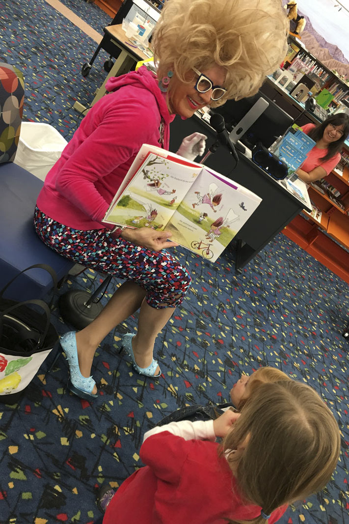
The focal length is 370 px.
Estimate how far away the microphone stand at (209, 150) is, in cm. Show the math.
Edges: (218, 142), (199, 163)
Real size across the line of sight ~ 11.9 cm
Size in the image = sqrt((218 - 199)**2 + (163 - 142)**2) = 28 px
Distance = focal length * real size / size in the image = 370 * 11.9 / 28 = 157.2 cm
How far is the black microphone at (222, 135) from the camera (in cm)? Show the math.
Edges: (216, 113), (236, 163)
Real size across the line of sight ~ 24.2 cm
Size in the image = sqrt((236 - 216)**2 + (163 - 113)**2) = 54 px
Distance = focal length * real size / size in the image = 370 * 24.2 / 54 = 165.8 cm
